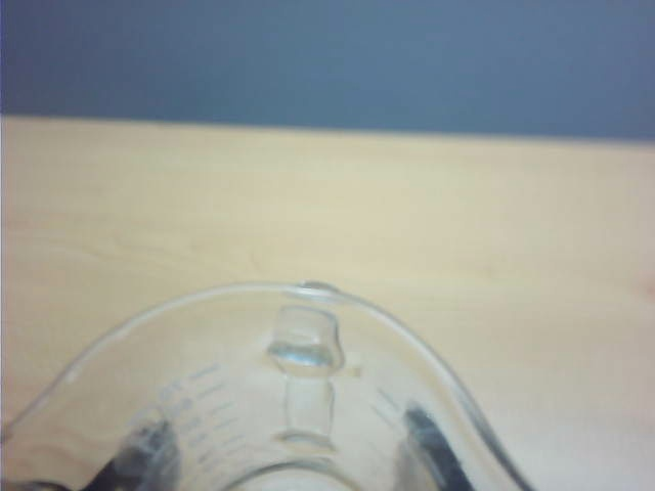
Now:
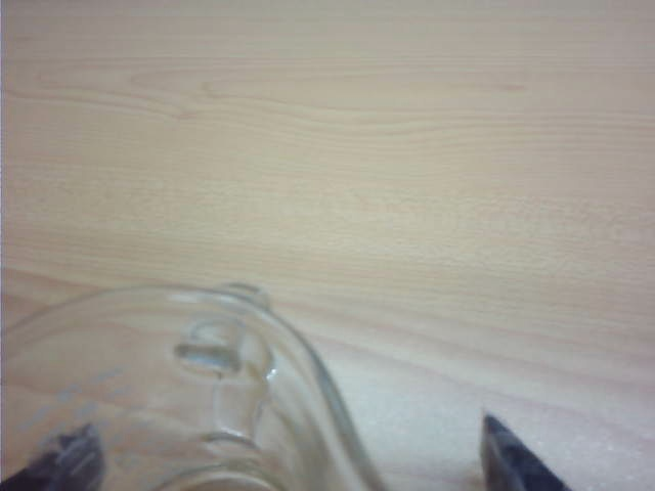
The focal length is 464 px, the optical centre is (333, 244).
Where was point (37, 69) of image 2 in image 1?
[106, 228]
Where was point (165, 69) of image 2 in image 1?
[211, 235]
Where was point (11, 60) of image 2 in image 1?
[82, 216]
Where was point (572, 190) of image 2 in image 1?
[524, 387]
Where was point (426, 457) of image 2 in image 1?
out of view
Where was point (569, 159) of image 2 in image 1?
[524, 354]
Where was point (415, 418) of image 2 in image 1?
out of view
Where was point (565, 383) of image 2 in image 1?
out of view
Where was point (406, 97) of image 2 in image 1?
[403, 279]
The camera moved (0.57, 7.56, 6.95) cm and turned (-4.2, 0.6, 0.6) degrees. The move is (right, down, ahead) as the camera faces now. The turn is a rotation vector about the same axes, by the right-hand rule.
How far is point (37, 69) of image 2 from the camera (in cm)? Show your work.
Same point in image 1: (106, 228)
Lens distortion: small
With the camera's turn undone = (106, 228) rotated by (4.2, -0.6, -0.6) degrees = (98, 196)
Parallax in y = 196 - 69 = 127 px
Pixels from centre = 196 - 244 = -48 px
Depth = (focal length · move down - pixels from centre · move ahead) / parallax = (464 · 7.56 - (-48) · 6.95) / 127 = (3507.84 - (-333.6)) / 127 = 3841.44 / 127 = 30.2 cm
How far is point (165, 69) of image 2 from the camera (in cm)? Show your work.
Same point in image 1: (211, 235)
Lens distortion: small
With the camera's turn undone = (211, 235) rotated by (4.2, -0.6, -0.6) degrees = (205, 202)
Parallax in y = 202 - 69 = 133 px
Pixels from centre = 202 - 244 = -42 px
Depth = (focal length · move down - pixels from centre · move ahead) / parallax = (464 · 7.56 - (-42) · 6.95) / 133 = (3507.84 - (-291.9)) / 133 = 3799.74 / 133 = 28.6 cm
